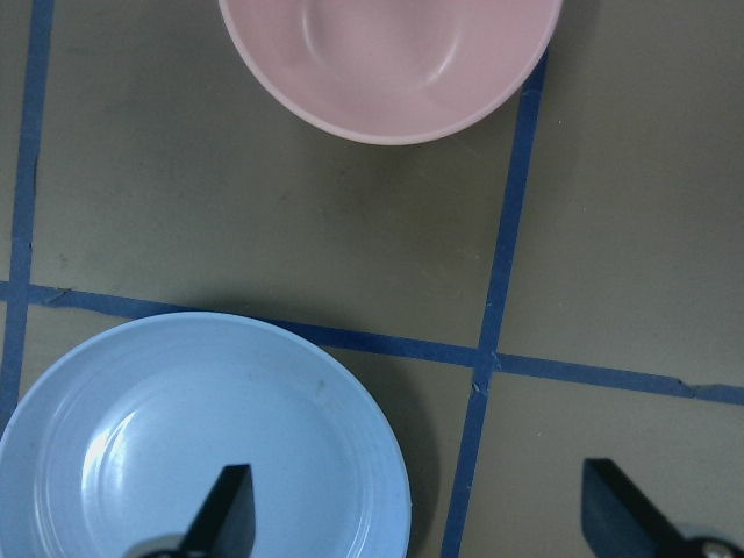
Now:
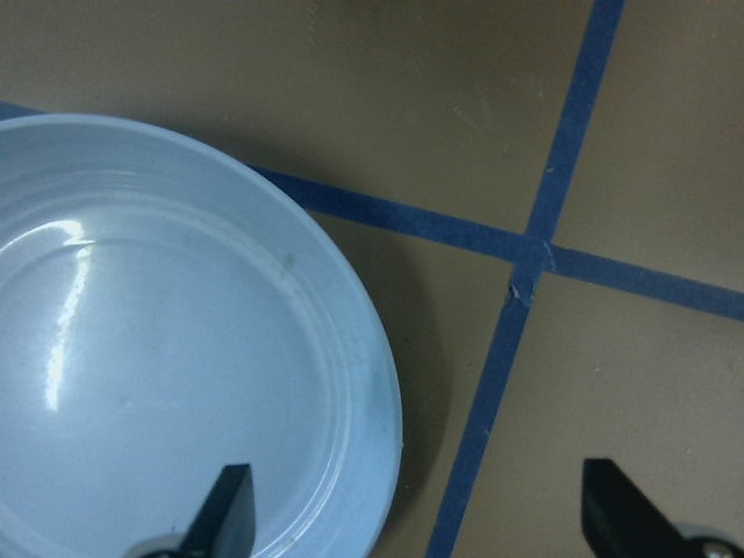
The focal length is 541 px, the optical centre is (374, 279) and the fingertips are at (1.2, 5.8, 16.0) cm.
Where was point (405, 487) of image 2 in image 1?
[415, 535]
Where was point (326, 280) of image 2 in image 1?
[346, 395]
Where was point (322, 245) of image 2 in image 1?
[341, 373]
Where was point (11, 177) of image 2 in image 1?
[129, 351]
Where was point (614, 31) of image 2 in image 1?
[520, 213]
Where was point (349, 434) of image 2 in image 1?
[373, 499]
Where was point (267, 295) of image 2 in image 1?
[307, 409]
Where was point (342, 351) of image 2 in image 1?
[362, 442]
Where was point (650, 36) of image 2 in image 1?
[543, 215]
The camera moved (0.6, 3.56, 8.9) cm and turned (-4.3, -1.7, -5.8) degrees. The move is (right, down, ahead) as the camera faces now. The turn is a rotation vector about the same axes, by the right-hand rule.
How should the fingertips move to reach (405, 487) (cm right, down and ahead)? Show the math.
Same point in image 1: (415, 535)
Lens distortion: small
Without the rotation = (415, 535) rotated by (4.3, 1.7, 5.8) degrees = (406, 491)
Disparity in y = 491 - 487 = 4 px, too small to triangulate
Depth by eye ≈ 20.8 cm
Right of the camera = (x - centre x) * depth / focal length = (405 - 374) * 20.8 / 541 = 1.2 cm
Down from the camera = (y - centre y) * depth / focal length = (487 - 279) * 20.8 / 541 = 8.0 cm
From the fingertips = (right, down, depth) - fingertips = (1.2, 8.0, 20.8) - (1.2, 5.8, 16.0) = (0.0, 2.2, 4.8) cm
Would the fingertips close on that exact spot? no
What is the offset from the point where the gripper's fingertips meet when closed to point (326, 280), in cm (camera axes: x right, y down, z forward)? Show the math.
Same point in image 1: (346, 395)
Lens distortion: small
Without the rotation = (346, 395) rotated by (4.3, 1.7, 5.8) degrees = (353, 351)
Disparity in y = 351 - 280 = 71 px
Pixels from centre = 351 - 279 = 72 px
Depth = (focal length * move down - pixels from centre * move ahead) / disparity = (541 * 3.56 - 72 * 8.9) / 71 = (1925.96 - 640.8) / 71 = 1285.16 / 71 = 18.1 cm
Right of the camera = (x - centre x) * depth / focal length = (326 - 374) * 18.1 / 541 = -1.6 cm
Down from the camera = (y - centre y) * depth / focal length = (280 - 279) * 18.1 / 541 = 0.0 cm
From the fingertips = (right, down, depth) - fingertips = (-1.6, 0.0, 18.1) - (1.2, 5.8, 16.0) = (-2.8, -5.8, 2.1) cm
Would the fingertips close on that exact spot? no
